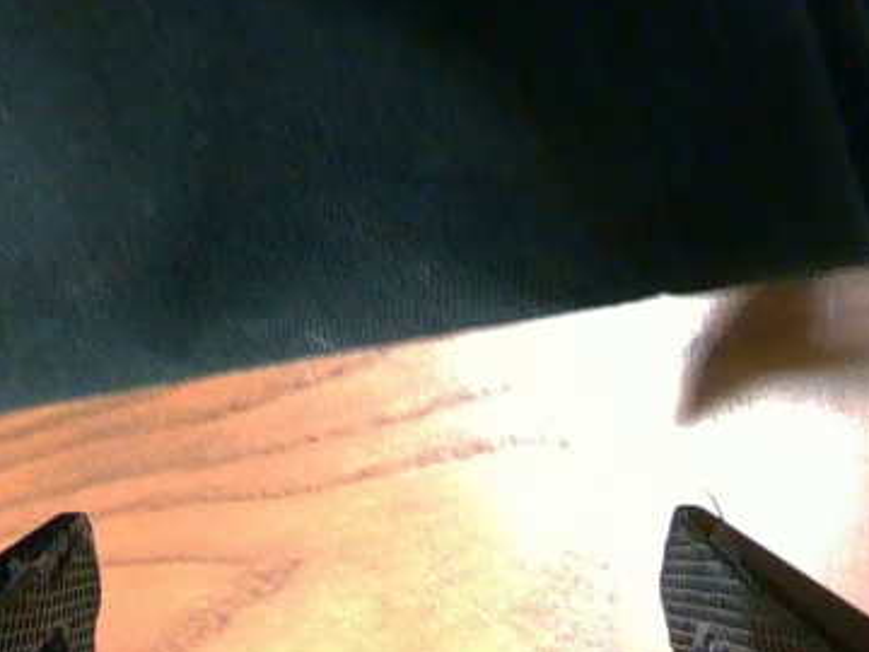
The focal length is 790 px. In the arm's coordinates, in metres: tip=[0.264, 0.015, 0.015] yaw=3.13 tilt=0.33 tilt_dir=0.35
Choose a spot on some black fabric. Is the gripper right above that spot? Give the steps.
Black fabric: at (83, 129)
Spot straight below the gripper: (434, 419)
Gap right in the picture ~ -0.053 m
Gap up in the picture ~ 0.040 m
Picture right, in the arm's axes = (cos(yaw), sin(yaw)) = (cos(3.13), sin(3.13)) = (-1.000, 0.012)
Picture up, in the arm's axes = (-sin(yaw), cos(yaw)) = (-0.012, -1.000)
Move = gap right * picture right + gap up * picture up = -0.053 * (-1.000, 0.012) + 0.040 * (-0.012, -1.000) = (0.053, -0.041) m
Goal = tip + move = (0.264, 0.015) + (0.053, -0.041) = (0.317, -0.026) m
Length of the move = sqrt(0.053**2 + (-0.041)**2) = 0.067 m
Lined up (within 0.02 m)? 0.067 >= 0.02, so no
